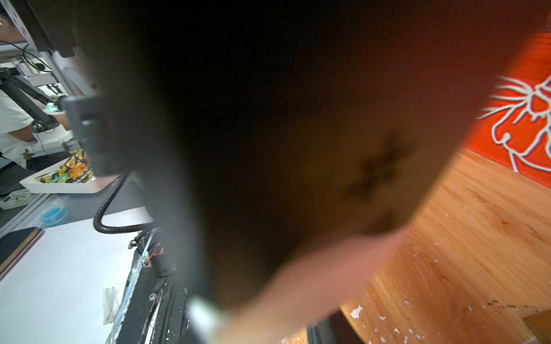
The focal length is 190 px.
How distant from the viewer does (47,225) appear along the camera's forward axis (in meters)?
0.514

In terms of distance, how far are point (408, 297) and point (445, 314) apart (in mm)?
41

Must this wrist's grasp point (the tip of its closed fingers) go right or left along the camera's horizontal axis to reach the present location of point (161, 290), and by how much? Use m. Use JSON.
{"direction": "left", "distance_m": 0.186}

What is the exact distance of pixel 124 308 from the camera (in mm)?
322

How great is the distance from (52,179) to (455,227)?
110.9 cm

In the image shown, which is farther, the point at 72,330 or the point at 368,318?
the point at 72,330

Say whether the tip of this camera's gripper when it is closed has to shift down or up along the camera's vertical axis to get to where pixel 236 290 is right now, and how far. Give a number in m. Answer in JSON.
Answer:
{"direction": "up", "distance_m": 0.022}

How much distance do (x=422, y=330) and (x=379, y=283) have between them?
64mm

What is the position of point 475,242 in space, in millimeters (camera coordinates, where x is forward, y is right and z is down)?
(329, 354, 123)

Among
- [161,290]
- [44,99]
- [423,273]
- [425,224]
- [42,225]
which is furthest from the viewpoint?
[44,99]

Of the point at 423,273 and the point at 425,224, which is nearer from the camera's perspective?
the point at 423,273

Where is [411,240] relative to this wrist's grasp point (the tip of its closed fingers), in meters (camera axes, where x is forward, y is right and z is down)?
(0.253, 0.259, 0.075)

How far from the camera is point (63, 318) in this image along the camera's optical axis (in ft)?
1.055

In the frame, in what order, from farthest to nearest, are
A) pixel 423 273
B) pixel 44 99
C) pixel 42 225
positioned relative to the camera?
pixel 44 99 → pixel 42 225 → pixel 423 273

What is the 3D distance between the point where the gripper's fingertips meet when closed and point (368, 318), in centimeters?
26.8

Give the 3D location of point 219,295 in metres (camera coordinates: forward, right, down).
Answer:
(0.046, -0.012, 0.029)

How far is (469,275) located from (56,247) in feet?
2.669

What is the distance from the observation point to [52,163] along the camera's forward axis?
934 mm

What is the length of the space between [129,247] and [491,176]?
2.678 ft

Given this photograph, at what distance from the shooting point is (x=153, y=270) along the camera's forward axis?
0.367 m

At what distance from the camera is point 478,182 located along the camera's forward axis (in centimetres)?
43.0

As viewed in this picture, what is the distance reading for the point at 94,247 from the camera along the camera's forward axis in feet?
1.419

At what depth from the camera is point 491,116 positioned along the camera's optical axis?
0.492m

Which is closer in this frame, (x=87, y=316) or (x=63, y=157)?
(x=87, y=316)

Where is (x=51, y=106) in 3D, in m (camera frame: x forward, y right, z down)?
(0.933, -1.052, -0.270)

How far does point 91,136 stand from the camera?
0.228ft

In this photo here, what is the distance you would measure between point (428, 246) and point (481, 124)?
1.355 ft
